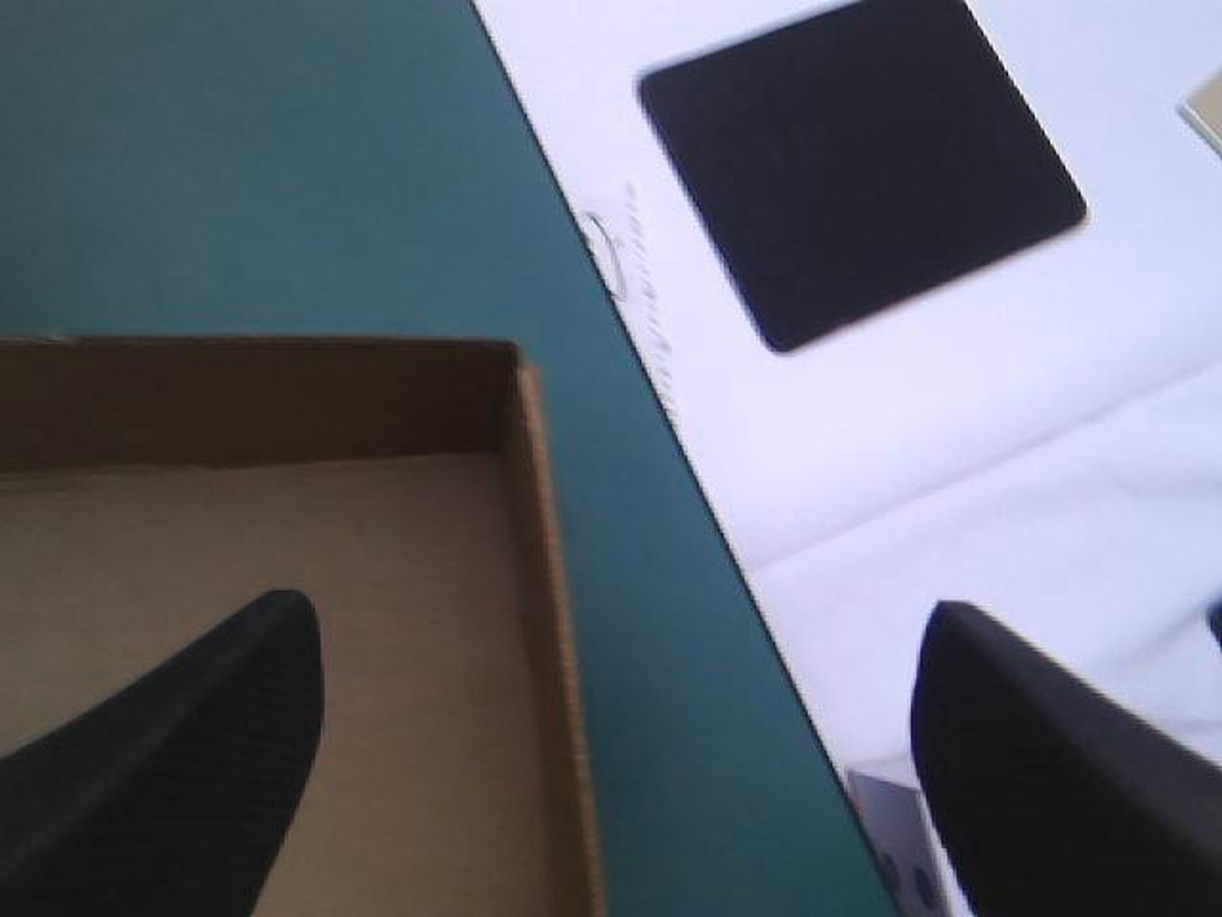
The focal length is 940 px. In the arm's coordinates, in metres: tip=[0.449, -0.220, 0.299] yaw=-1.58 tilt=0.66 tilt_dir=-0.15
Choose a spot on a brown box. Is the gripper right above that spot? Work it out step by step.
Brown box: at (287, 499)
Spot straight below the gripper: (541, 681)
Gap right in the image ≈ -0.093 m
Gap up in the image ≈ 0.061 m
Image right, in the arm's axes = (cos(yaw), sin(yaw)) = (cos(-1.58), sin(-1.58)) = (-0.009, -1.000)
Image up, in the arm's axes = (-sin(yaw), cos(yaw)) = (1.000, -0.009)
Move = gap right × image right + gap up × image up = -0.093 × (-0.009, -1.000) + 0.061 × (1.000, -0.009) = (0.062, 0.092) m
New position = tip + move = (0.449, -0.220) + (0.062, 0.092) = (0.511, -0.128) m
Distance to move = √(0.062² + 0.092²) = 0.111 m
Lined up (within 0.02 m)? 0.111 ≥ 0.02, so no
